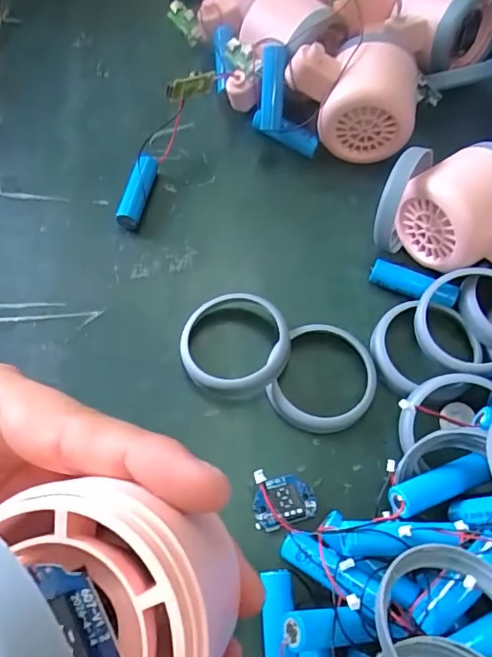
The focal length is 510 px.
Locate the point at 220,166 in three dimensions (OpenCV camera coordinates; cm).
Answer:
(-1.7, -10.8, 33.9)

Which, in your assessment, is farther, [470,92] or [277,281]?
[470,92]

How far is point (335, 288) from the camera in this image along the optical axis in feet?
0.99

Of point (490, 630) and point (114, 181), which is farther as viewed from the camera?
point (114, 181)

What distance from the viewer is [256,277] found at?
0.991ft

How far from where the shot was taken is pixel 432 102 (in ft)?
1.14

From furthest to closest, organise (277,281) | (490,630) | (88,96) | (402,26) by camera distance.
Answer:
(88,96)
(402,26)
(277,281)
(490,630)

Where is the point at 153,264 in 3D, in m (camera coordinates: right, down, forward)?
(-0.056, -0.038, 0.302)

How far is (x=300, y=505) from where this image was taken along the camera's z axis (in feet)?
0.80

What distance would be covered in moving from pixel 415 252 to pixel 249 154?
13.0cm

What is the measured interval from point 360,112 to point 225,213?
3.92 inches

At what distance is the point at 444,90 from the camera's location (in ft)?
1.13

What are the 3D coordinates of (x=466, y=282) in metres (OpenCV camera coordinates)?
(0.123, -0.026, 0.286)

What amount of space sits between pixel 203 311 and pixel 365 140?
0.507ft

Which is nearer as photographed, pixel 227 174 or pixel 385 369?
pixel 385 369

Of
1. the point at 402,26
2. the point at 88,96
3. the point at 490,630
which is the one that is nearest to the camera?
the point at 490,630

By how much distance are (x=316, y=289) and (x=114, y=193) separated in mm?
141

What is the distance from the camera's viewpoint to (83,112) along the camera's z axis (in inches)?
14.13

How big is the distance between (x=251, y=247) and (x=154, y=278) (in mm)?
62

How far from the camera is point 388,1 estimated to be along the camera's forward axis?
13.13 inches

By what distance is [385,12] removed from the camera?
341 millimetres

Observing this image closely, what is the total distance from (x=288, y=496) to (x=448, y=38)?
30.7cm

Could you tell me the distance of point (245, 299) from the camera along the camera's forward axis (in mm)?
278
